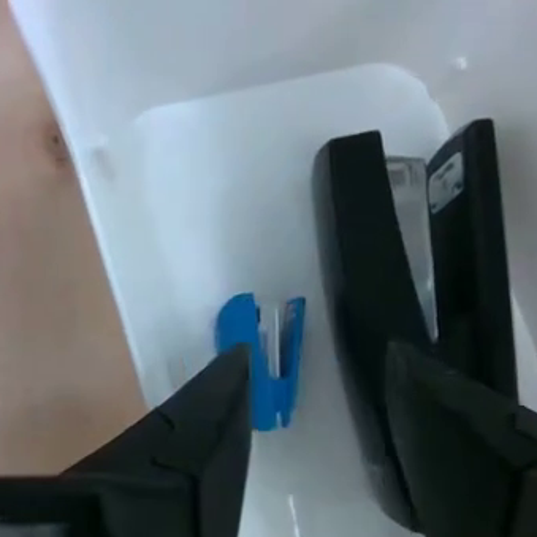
(1) How far is it from the fingertips to the blue staple remover at (268, 327)? A rough figure will do. Don't use digits.
Solution: four centimetres
